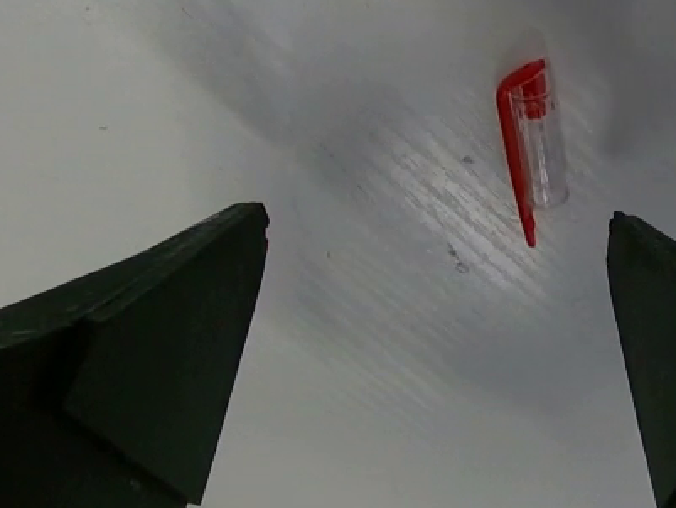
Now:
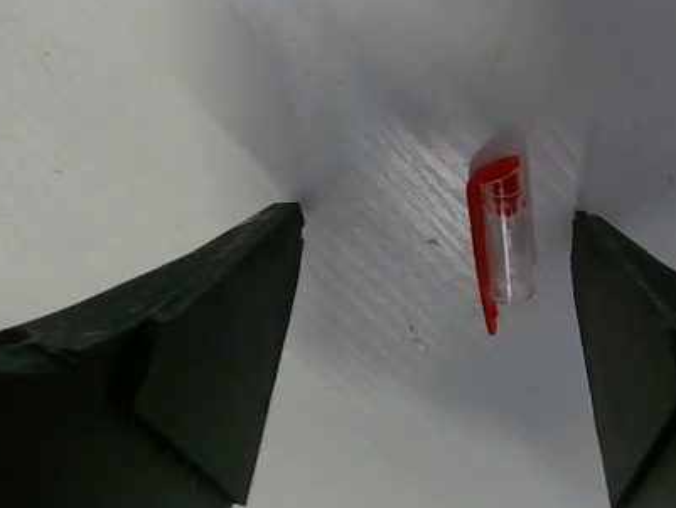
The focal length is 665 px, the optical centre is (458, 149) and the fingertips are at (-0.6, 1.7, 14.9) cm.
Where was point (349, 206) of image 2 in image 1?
[374, 137]
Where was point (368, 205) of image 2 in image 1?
[396, 131]
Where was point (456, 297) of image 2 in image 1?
[493, 215]
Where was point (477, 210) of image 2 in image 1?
[508, 117]
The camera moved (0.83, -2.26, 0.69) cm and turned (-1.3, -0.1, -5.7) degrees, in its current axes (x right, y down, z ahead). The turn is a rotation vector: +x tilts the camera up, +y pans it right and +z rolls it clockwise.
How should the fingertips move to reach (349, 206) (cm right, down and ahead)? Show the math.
Match in image 1: (374, 137)
Lens distortion: small
Without the rotation = (374, 137) rotated by (1.3, 0.1, 5.7) degrees = (377, 114)
Disparity in y = 114 - 206 = -92 px
Pixels from centre = 114 - 149 = -35 px
Depth = (focal length * move down - pixels from centre * move ahead) / disparity = (665 * (-2.26) - (-35) * 0.69) / (-92) = (-1502.9 - (-24.15)) / (-92) = -1478.75 / (-92) = 16.1 cm
Right of the camera = (x - centre x) * depth / focal length = (349 - 458) * 16.1 / 665 = -2.6 cm
Down from the camera = (y - centre y) * depth / focal length = (206 - 149) * 16.1 / 665 = 1.4 cm
Offset = (right, down, depth) - fingertips = (-2.6, 1.4, 16.1) - (-0.6, 1.7, 14.9) = (-2.0, -0.3, 1.2) cm
Is that point where the fingertips would close? maybe
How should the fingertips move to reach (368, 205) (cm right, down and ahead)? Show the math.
Match in image 1: (396, 131)
Lens distortion: small
Without the rotation = (396, 131) rotated by (1.3, 0.1, 5.7) degrees = (400, 110)
Disparity in y = 110 - 205 = -95 px
Pixels from centre = 110 - 149 = -39 px
Depth = (focal length * move down - pixels from centre * move ahead) / disparity = (665 * (-2.26) - (-39) * 0.69) / (-95) = (-1502.9 - (-26.91)) / (-95) = -1475.99 / (-95) = 15.5 cm
Right of the camera = (x - centre x) * depth / focal length = (368 - 458) * 15.5 / 665 = -2.1 cm
Down from the camera = (y - centre y) * depth / focal length = (205 - 149) * 15.5 / 665 = 1.3 cm
Offset = (right, down, depth) - fingertips = (-2.1, 1.3, 15.5) - (-0.6, 1.7, 14.9) = (-1.5, -0.4, 0.6) cm
Is that point where the fingertips would close? maybe
